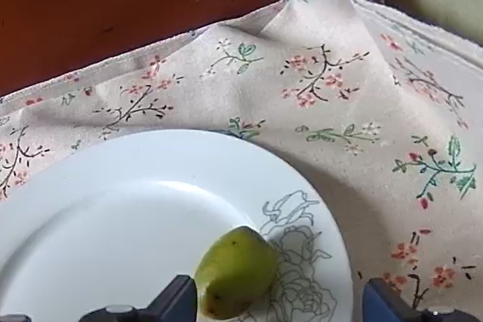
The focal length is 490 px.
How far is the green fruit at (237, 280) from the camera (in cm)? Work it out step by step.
True span ≈ 2.5 cm
Opposite edges: (209, 247), (254, 300)
Apparent span = √((254 - 209)² + (300 - 247)²) = 70 px
Depth = focal length × true span / apparent span = 490 × 2.5 / 70 = 17.5 cm
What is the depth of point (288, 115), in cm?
26.7
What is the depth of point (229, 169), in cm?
23.0
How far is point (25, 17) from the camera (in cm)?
28.4
